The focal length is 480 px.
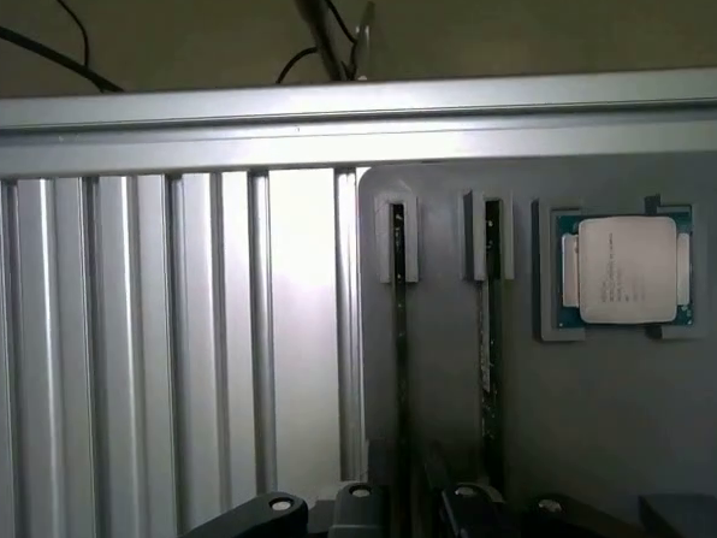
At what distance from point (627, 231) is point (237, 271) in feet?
0.540

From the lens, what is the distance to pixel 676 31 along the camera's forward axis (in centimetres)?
102.8

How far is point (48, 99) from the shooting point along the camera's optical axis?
22.2cm

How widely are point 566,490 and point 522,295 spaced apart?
0.283 feet

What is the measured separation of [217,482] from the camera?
217mm

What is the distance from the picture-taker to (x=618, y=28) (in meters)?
1.039

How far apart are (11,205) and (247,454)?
0.163 meters

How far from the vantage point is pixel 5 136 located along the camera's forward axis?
229 millimetres

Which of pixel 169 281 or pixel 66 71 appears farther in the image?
pixel 66 71

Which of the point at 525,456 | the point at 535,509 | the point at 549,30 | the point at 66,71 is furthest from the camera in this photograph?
the point at 66,71

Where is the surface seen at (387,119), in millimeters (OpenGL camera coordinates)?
(13, 67, -214)

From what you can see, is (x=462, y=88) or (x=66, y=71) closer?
(x=462, y=88)

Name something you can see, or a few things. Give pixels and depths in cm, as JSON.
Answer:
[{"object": "ram", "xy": [400, 332], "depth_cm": 19.6}, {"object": "grey holder", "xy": [608, 443], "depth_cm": 19.7}, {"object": "ribbed worktop", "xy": [137, 346], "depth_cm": 22.1}]

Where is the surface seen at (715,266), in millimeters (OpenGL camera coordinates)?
(149, 1, -193)

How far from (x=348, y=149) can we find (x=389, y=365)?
0.319 ft

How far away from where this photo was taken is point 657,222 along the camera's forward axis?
0.182 meters

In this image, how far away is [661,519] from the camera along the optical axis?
18.4 centimetres

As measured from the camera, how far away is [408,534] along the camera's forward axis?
0.628 ft
